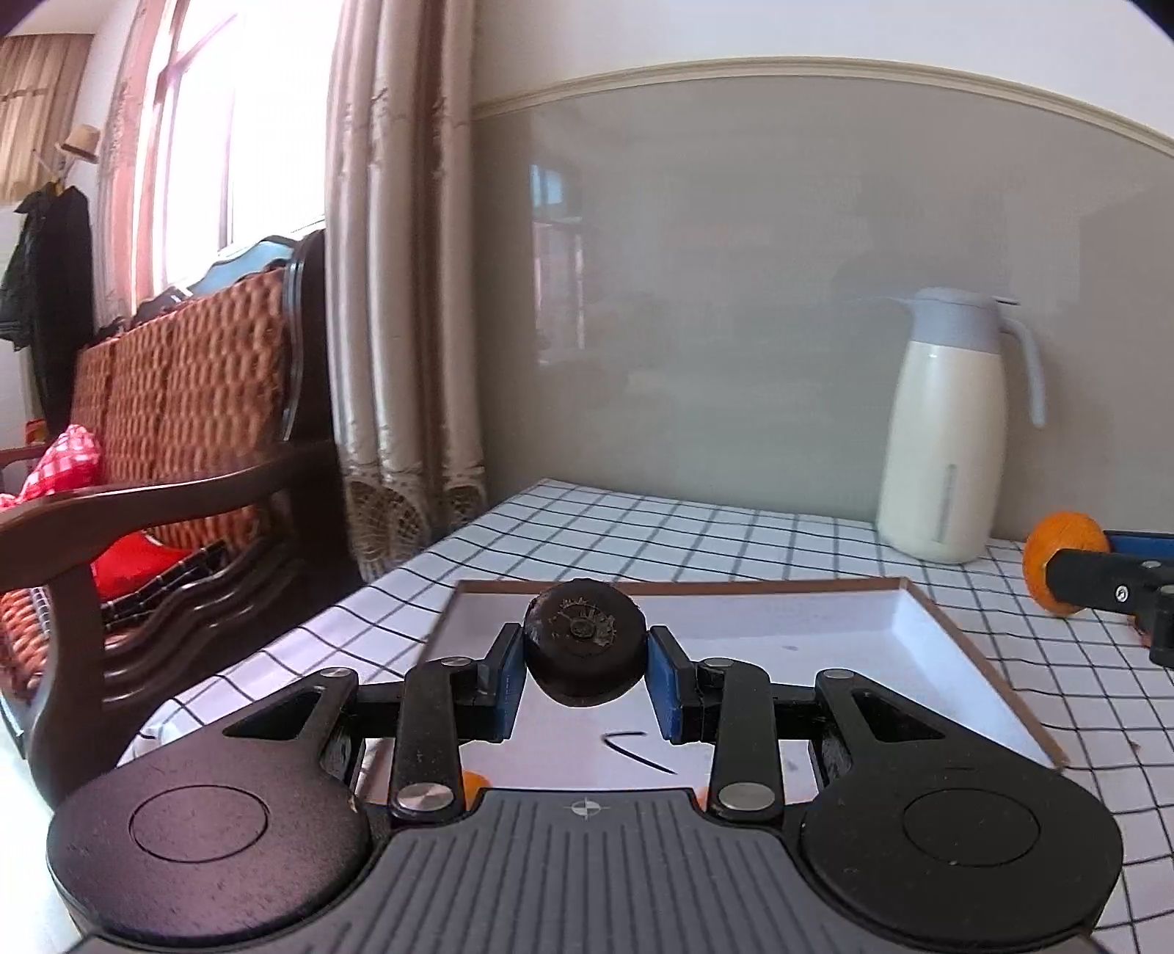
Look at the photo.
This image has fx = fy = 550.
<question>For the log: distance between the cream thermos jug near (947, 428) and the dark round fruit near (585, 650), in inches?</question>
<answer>18.8 inches</answer>
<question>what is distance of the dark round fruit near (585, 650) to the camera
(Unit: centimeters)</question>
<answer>13.0 centimeters</answer>
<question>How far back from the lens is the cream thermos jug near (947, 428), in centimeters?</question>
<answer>44.1 centimeters</answer>
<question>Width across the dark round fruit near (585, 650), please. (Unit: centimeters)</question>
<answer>3.0 centimeters</answer>
